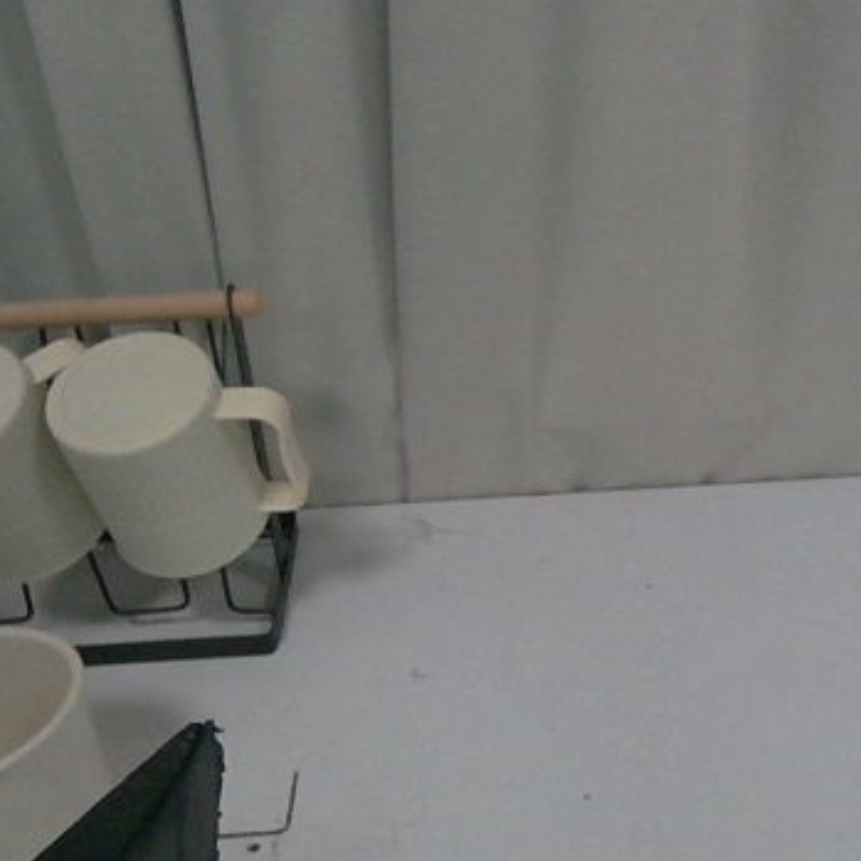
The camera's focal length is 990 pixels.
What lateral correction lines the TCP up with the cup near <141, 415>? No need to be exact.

My estimate is 17 cm left.

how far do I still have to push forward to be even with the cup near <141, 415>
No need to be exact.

Something like 31 cm.

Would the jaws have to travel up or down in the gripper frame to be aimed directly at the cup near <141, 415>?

Go down.

